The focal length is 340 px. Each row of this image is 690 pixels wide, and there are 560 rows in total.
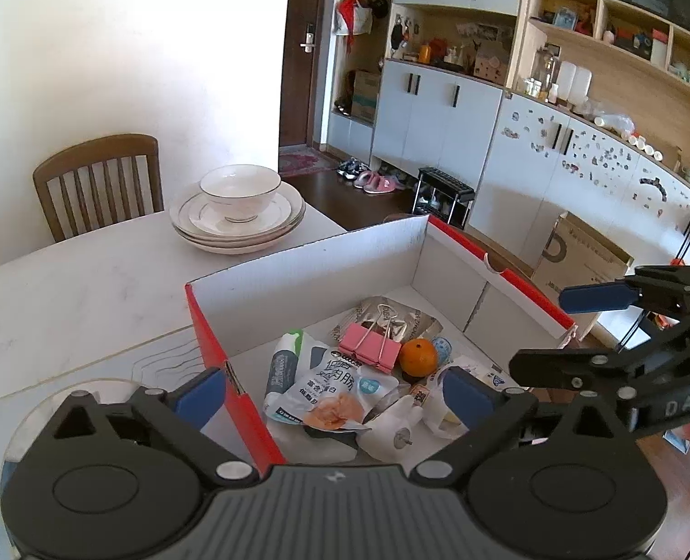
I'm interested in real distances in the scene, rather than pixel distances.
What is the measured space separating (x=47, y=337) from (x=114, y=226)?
0.820ft

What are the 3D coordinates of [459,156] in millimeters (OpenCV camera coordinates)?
(713, -766, 1937)

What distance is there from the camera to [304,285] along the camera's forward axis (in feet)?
1.082

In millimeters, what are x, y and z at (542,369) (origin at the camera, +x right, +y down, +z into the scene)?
(87, 39, 128)

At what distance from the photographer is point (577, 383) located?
0.359 feet

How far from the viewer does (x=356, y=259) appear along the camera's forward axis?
0.355m

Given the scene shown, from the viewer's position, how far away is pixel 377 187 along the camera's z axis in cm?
243.2

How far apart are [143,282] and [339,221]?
5.735 feet

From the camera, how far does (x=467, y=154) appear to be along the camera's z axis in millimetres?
1877

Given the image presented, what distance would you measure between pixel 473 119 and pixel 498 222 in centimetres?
63.0

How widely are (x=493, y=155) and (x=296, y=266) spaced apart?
1828 mm

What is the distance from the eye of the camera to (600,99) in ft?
4.191

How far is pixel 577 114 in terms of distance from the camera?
1.324 metres

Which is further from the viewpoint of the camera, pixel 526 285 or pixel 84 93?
pixel 84 93

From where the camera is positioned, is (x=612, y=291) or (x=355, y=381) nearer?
(x=612, y=291)

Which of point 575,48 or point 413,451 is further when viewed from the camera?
point 575,48

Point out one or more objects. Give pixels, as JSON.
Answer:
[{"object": "red-edged cardboard box", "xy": [211, 331]}]

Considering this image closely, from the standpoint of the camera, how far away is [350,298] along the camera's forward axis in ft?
1.270
